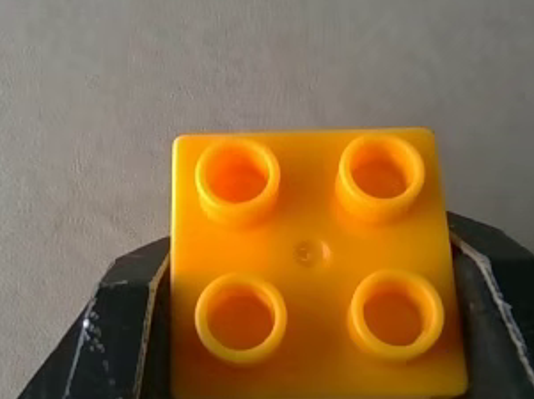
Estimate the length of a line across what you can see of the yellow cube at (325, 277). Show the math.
Physical span: about 3.2 cm
Edge pixels: (171, 284), (453, 273)
Span in pixels = sqrt((453 - 171)^2 + (284 - 273)^2) = 282 px
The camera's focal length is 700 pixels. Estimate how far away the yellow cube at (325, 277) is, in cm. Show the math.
Depth = focal length * physical span / span in pixels = 700 * 3.2 / 282 = 7.9 cm
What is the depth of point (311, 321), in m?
0.078
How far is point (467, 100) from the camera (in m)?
0.144
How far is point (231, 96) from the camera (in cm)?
14.7
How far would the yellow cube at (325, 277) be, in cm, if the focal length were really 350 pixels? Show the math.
Depth = focal length * physical span / span in pixels = 350 * 3.2 / 282 = 4.0 cm
